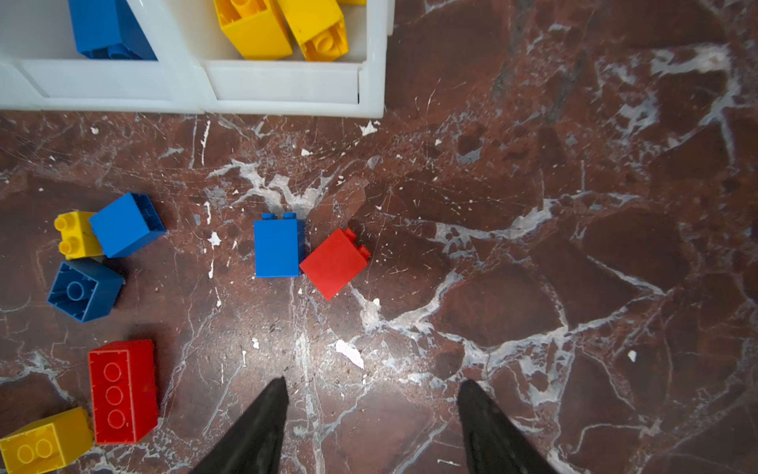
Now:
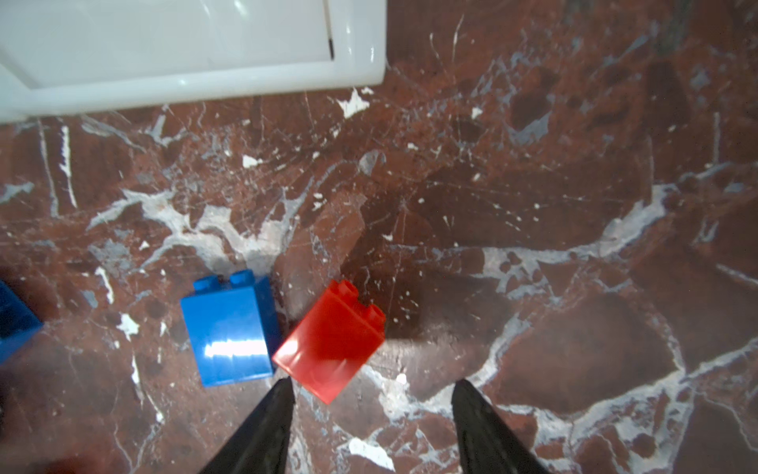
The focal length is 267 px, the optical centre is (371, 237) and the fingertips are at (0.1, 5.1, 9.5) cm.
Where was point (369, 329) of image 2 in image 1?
[359, 256]
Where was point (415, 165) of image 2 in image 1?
[400, 167]
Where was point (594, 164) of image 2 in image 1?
[507, 181]
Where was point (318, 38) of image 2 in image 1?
[351, 92]
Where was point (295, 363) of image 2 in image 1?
[312, 271]
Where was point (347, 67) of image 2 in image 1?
[365, 108]
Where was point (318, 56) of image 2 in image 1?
[350, 101]
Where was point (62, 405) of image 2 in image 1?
[162, 285]
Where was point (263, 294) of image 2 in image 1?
[300, 229]
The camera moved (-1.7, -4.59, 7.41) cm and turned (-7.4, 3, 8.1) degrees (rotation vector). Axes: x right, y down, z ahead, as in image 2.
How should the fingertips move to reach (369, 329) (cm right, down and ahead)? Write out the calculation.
Same point in image 1: (359, 256)
Lens distortion: small
With the camera's turn undone = (359, 256) rotated by (7.4, -3, -8.1) degrees = (345, 224)
Shift in y = 224 − 329 = -105 px
Pixels from centre = 224 − 237 = -13 px
Depth = (focal length × move down − pixels from centre × move ahead) ÷ shift = (267 × (-4.59) − (-13) × 7.41) ÷ (-105) = (-1225.53 − (-96.33)) ÷ (-105) = -1129.2 ÷ (-105) = 10.8 cm
Right of the camera ≈ -0.1 cm
Down from the camera ≈ 3.5 cm
Offset = (right, down, depth) − fingertips = (-0.1, 3.5, 10.8) − (0.1, 5.1, 9.5) = (-0.2, -1.6, 1.3) cm
Would closing now pinch that exact spot? no
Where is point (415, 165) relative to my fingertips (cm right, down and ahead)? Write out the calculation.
Same point in image 1: (400, 167)
Lens distortion: small
With the camera's turn undone = (400, 167) rotated by (7.4, -3, -8.1) degrees = (374, 126)
Shift in x = 374 − 415 = -41 px
Pixels from centre = 374 − 371 = 3 px
Depth = (focal length × move right − pixels from centre × move ahead) ÷ shift = (267 × (-1.7) − 3 × 7.41) ÷ (-41) = (-453.9 − 22.23) ÷ (-41) = -476.13 ÷ (-41) = 11.6 cm
Right of the camera ≈ 1.9 cm
Down from the camera ≈ -2.9 cm
Offset = (right, down, depth) − fingertips = (1.9, -2.9, 11.6) − (0.1, 5.1, 9.5) = (1.8, -8.0, 2.1) cm
Would closing now pinch that exact spot? no
